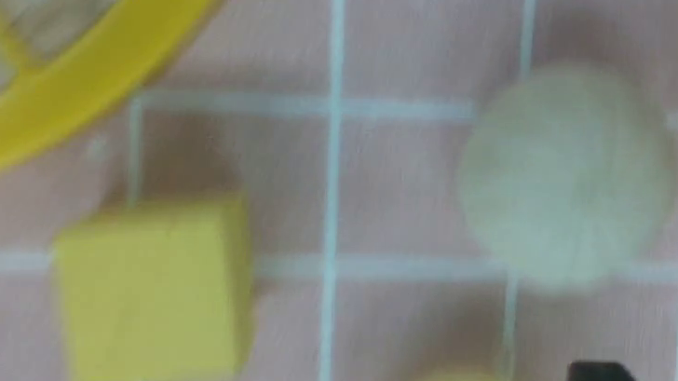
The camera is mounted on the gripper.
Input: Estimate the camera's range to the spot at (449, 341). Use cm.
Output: 21.7 cm
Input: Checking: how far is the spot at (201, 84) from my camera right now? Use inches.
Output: 8.4 in
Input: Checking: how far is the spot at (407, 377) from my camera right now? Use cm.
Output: 21.8 cm
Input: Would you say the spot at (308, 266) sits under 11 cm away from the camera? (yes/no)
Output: no
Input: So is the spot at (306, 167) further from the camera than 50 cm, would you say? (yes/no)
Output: no
